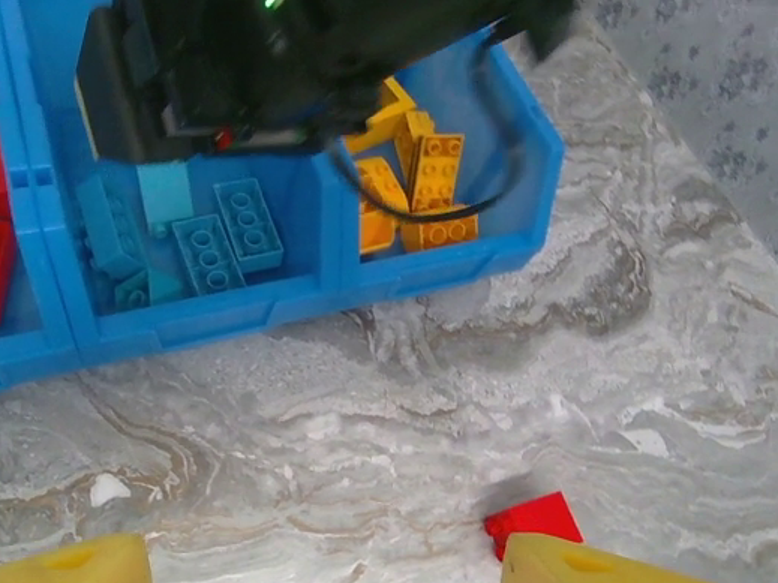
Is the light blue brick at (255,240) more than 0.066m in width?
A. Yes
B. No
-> B
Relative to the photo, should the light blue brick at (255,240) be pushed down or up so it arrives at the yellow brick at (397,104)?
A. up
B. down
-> A
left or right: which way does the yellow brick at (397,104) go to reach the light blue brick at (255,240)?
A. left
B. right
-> A
